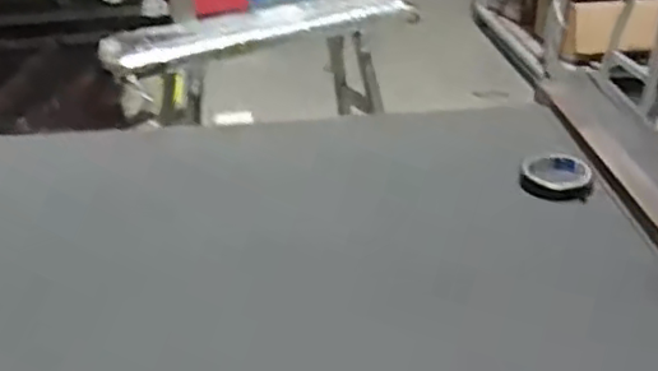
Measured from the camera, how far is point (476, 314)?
66.3 cm

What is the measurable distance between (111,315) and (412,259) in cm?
26.8

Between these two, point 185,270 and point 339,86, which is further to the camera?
point 339,86

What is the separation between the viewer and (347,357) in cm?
65.4

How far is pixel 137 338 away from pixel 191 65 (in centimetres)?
111.1

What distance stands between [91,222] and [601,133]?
2.397 ft

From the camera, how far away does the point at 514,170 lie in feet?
3.086

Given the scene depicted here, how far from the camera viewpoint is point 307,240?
2.200 ft

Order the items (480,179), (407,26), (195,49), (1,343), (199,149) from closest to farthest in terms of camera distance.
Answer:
(1,343) → (199,149) → (480,179) → (195,49) → (407,26)

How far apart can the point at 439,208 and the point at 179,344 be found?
0.267m

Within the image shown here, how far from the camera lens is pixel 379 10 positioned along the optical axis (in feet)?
5.828

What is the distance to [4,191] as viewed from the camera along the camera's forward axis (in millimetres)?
524

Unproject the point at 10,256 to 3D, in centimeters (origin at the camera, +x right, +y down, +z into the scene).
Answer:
(-22.2, 5.0, 52.7)

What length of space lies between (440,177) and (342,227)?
0.354ft

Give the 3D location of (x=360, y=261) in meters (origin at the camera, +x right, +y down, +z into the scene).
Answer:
(0.028, 0.069, 0.679)

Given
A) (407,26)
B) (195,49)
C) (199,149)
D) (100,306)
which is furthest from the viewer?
(407,26)

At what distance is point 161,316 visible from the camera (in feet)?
1.970

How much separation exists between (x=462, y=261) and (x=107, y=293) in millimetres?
311

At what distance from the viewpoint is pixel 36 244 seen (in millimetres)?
541

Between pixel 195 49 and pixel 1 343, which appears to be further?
pixel 195 49

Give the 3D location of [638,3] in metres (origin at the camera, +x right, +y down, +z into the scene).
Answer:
(1.121, -0.661, 2.700)

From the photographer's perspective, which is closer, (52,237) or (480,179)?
(52,237)

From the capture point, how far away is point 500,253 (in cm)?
68.6
